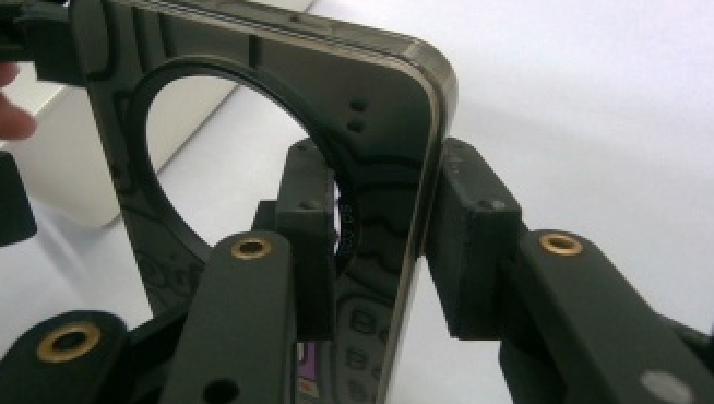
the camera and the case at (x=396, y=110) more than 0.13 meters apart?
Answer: no
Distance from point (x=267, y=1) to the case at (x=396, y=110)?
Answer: 0.322 meters
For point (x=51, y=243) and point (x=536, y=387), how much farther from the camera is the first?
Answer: 0.278 meters
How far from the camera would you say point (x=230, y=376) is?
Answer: 0.046 meters
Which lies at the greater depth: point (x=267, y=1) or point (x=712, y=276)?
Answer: point (x=267, y=1)
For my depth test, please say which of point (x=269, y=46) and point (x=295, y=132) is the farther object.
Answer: point (x=295, y=132)
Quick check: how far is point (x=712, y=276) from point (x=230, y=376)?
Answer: 0.213 meters
